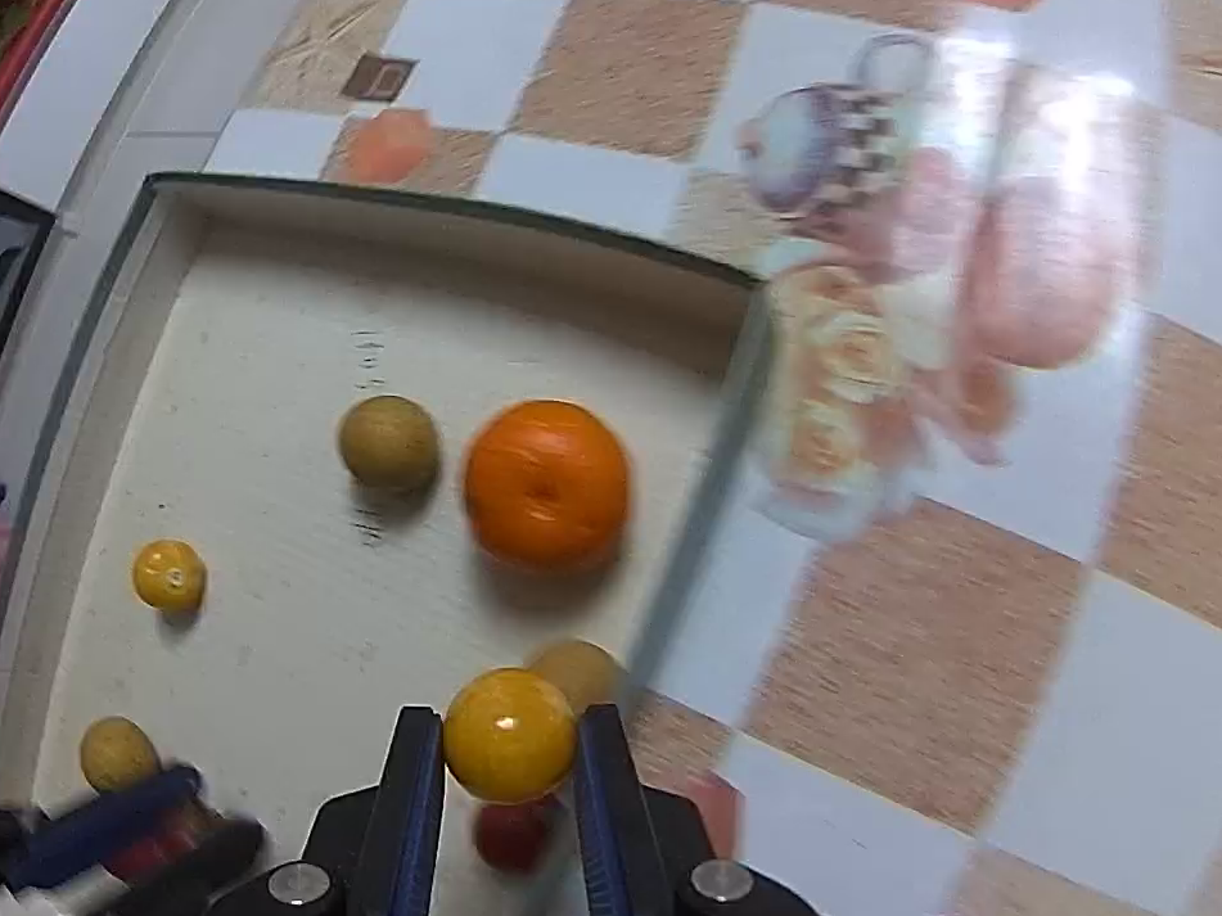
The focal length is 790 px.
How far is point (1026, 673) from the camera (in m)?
0.148
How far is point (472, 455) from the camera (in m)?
0.173
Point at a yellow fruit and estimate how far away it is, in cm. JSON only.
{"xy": [512, 732], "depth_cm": 11.9}
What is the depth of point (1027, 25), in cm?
15.5
